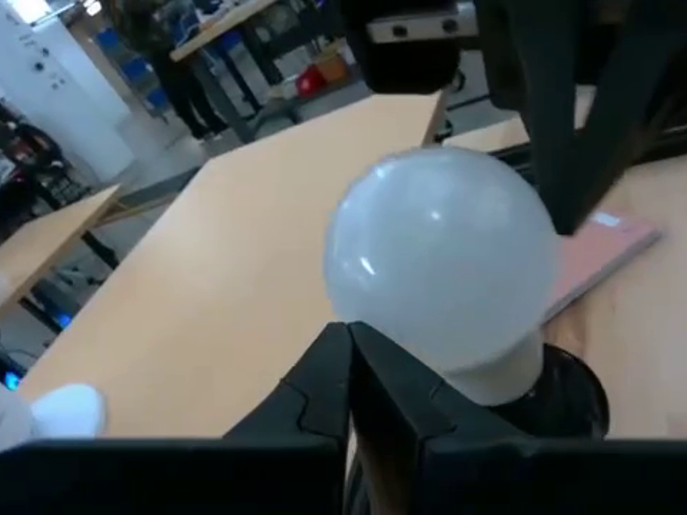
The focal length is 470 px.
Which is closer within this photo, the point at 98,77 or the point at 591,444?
the point at 591,444

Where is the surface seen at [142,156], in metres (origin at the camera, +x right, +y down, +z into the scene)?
(-1.931, -0.969, 4.311)

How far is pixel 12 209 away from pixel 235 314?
79.84 inches

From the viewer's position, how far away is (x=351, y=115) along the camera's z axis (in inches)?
40.14

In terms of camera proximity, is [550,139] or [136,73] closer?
[550,139]

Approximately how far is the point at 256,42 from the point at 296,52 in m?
0.254

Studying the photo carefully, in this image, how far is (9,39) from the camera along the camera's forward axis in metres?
3.548

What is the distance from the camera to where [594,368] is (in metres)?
0.367

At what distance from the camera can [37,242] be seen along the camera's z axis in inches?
56.87

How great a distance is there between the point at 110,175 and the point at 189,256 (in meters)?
3.825

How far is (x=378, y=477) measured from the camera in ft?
0.261

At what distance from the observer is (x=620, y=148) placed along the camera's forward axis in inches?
4.90

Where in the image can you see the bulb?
(438, 258)

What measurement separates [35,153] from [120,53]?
3.304m

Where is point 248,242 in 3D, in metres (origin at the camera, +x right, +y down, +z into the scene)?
(-0.168, -0.026, 0.803)

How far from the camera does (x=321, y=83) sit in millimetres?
2613

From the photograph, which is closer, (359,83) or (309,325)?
(309,325)

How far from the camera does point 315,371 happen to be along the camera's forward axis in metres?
0.077
